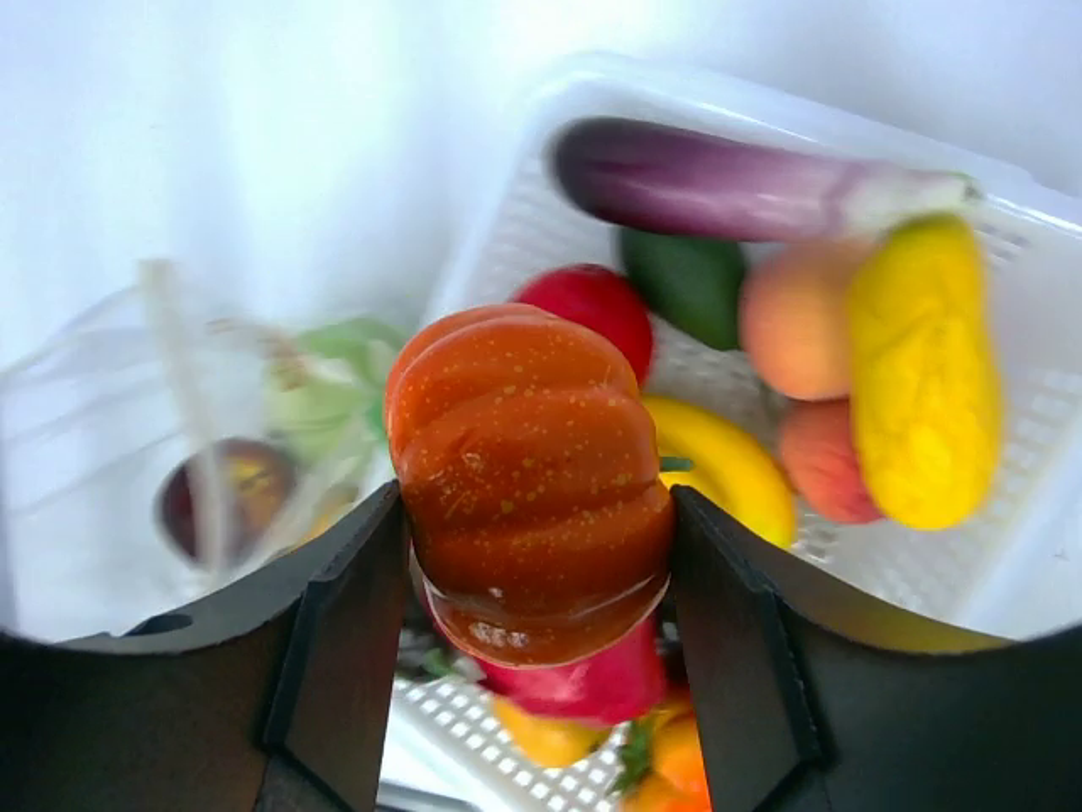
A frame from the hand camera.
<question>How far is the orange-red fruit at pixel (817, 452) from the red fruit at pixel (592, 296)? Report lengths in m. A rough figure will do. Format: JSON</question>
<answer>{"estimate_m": 0.12}</answer>
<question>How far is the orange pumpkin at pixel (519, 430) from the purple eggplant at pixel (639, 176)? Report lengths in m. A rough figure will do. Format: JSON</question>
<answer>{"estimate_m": 0.18}</answer>
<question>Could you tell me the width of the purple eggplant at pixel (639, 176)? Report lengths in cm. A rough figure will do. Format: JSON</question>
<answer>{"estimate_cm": 3}</answer>
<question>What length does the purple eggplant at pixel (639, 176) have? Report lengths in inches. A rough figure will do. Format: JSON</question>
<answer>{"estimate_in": 6}</answer>
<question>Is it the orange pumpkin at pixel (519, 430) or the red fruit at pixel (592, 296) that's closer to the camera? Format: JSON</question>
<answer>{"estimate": "orange pumpkin"}</answer>
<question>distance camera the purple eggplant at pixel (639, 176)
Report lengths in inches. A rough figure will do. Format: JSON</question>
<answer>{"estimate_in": 11}</answer>
